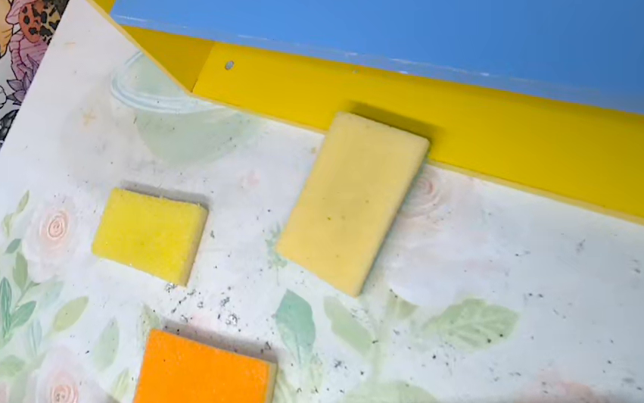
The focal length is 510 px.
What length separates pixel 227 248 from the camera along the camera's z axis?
0.454m

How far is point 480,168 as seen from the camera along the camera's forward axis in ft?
1.307

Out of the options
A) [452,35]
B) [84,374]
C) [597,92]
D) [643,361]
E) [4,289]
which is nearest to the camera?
[597,92]

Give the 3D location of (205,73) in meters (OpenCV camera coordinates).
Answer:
(-0.118, -0.122, 0.509)

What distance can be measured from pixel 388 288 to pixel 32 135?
0.480 m

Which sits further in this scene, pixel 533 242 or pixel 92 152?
pixel 92 152

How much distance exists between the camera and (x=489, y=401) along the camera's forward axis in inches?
14.50

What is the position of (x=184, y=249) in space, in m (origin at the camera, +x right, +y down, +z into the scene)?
(-0.123, 0.042, 0.448)

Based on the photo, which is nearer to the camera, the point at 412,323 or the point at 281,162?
the point at 412,323

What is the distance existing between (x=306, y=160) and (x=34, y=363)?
345mm

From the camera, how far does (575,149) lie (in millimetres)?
386

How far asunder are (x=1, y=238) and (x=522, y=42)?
57.0 cm

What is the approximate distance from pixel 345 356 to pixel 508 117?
0.625 ft

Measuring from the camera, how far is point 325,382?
397 mm

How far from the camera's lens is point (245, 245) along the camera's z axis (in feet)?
1.472

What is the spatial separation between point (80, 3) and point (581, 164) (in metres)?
0.597

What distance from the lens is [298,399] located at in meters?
0.398

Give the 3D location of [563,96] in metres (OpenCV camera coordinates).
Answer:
(0.098, -0.044, 0.269)

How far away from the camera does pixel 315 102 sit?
0.456m

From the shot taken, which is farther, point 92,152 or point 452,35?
point 92,152

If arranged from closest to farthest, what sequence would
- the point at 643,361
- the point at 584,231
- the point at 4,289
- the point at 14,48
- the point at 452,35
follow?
the point at 452,35
the point at 643,361
the point at 584,231
the point at 4,289
the point at 14,48

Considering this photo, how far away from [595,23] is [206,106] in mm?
334

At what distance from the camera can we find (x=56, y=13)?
2.272ft
